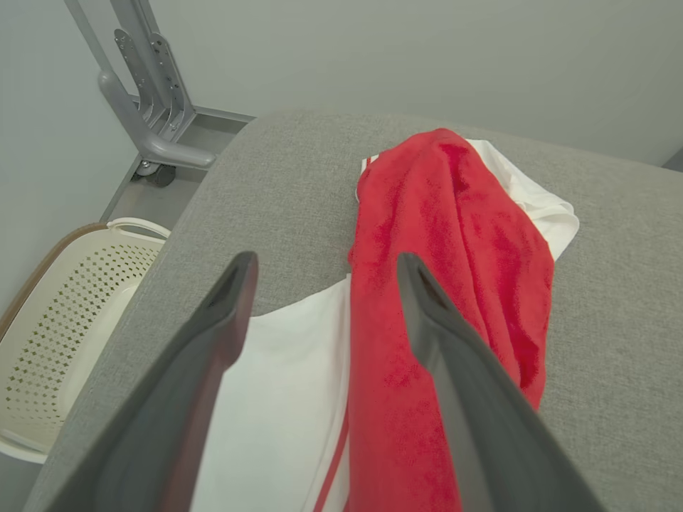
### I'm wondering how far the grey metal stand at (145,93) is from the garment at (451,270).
around 784 millimetres

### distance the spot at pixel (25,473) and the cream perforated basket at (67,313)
around 222 millimetres

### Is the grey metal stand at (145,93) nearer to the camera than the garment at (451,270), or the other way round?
the garment

